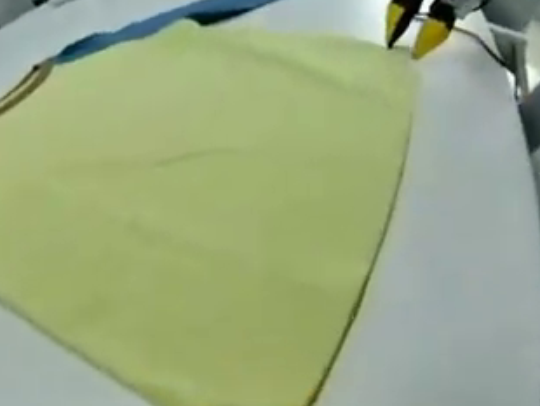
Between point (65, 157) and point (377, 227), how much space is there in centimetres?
21.4

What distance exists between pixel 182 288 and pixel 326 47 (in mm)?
283

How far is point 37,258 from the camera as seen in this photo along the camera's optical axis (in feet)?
0.571

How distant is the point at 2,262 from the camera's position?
17.3 cm

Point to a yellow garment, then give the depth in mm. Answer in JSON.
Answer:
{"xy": [192, 192], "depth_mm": 202}

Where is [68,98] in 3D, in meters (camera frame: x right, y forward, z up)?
(-0.189, 0.309, 0.107)

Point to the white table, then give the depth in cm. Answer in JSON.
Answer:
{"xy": [452, 314], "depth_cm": 14.6}

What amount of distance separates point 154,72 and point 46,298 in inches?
9.40

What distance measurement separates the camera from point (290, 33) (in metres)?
0.373

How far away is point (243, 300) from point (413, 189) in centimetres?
11.6

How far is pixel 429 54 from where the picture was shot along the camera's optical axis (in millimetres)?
343

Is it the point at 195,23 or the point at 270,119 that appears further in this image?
the point at 195,23

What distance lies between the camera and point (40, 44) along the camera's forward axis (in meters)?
0.500

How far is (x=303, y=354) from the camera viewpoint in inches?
5.36

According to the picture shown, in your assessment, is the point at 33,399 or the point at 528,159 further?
the point at 528,159

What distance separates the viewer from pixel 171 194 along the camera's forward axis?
7.97 inches

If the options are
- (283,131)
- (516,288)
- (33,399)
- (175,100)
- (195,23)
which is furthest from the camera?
(195,23)

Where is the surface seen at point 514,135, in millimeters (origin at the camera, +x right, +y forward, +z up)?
(194, 246, 62)

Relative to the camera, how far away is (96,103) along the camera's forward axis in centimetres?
29.1
